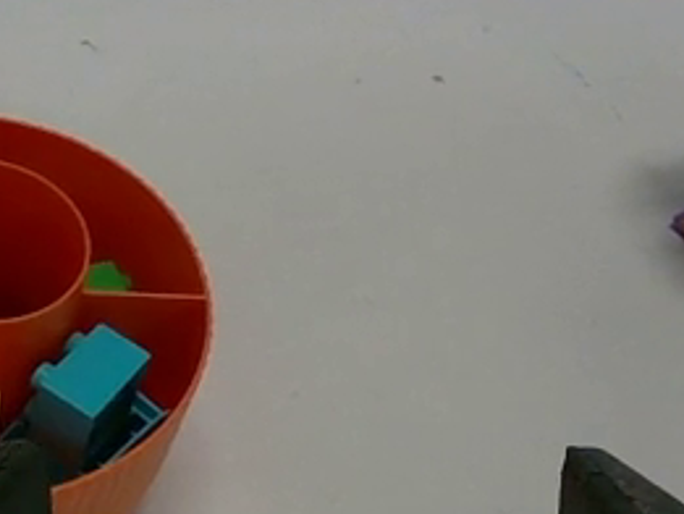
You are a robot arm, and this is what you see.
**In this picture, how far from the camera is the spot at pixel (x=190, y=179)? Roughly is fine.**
51 centimetres

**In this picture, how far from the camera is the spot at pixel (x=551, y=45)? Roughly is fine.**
69 centimetres

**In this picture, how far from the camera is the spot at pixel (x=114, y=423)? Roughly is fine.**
32 centimetres

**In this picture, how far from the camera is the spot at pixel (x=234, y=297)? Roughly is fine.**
47 centimetres

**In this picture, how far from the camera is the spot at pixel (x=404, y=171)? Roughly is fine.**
57 centimetres

